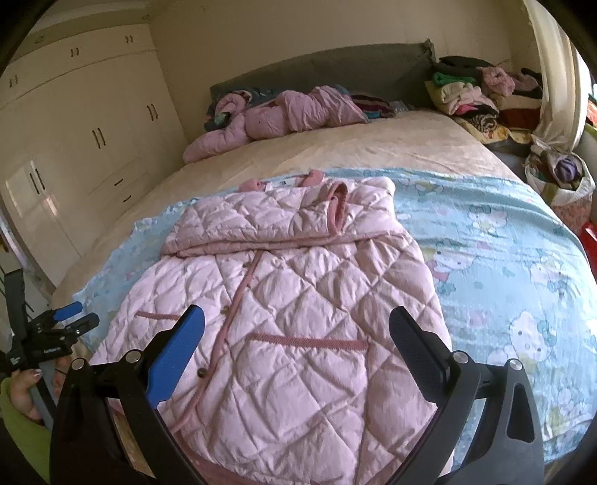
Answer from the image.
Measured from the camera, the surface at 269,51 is 64.5 inches away.
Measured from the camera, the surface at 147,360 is 2.4 inches away.
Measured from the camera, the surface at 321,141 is 40.5 inches away.
